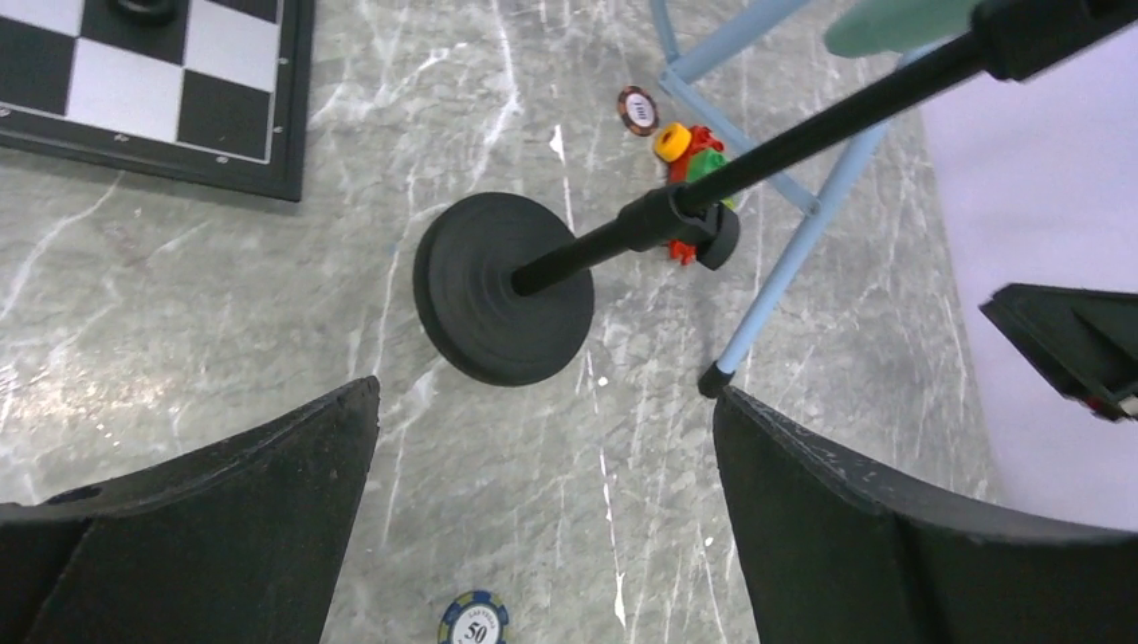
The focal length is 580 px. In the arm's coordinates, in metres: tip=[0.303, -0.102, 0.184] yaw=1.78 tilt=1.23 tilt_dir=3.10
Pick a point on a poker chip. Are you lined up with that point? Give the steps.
Poker chip: at (475, 617)
Going straight down, the gripper lands at: (357, 434)
Offset right in the image ≈ 0.070 m
Offset up in the image ≈ -0.090 m
Image right, in the arm's axes = (cos(yaw), sin(yaw)) = (cos(1.78), sin(1.78)) = (-0.208, 0.978)
Image up, in the arm's axes = (-sin(yaw), cos(yaw)) = (-0.978, -0.208)
Move = offset right · image right + offset up · image up = 0.070 · (-0.208, 0.978) + (-0.090) · (-0.978, -0.208) = (0.073, 0.087) m
Goal = tip + move = (0.303, -0.102) + (0.073, 0.087) = (0.376, -0.015) m
Distance to move = √(0.073² + 0.087²) = 0.114 m
Lined up (within 0.02 m)? 0.114 ≥ 0.02, so no
